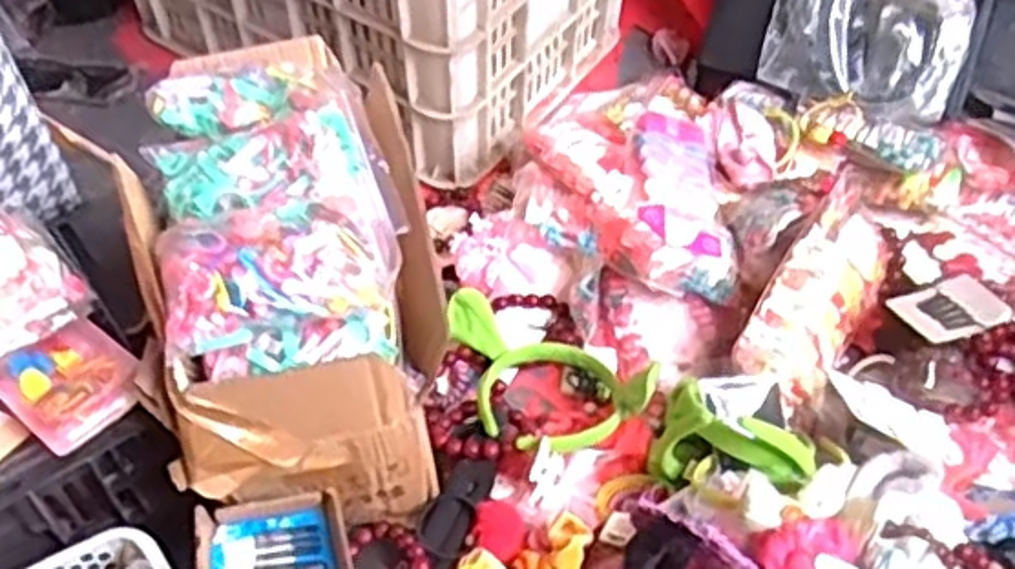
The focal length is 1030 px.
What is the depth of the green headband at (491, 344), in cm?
87.3
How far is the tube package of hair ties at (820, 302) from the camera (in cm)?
91.3
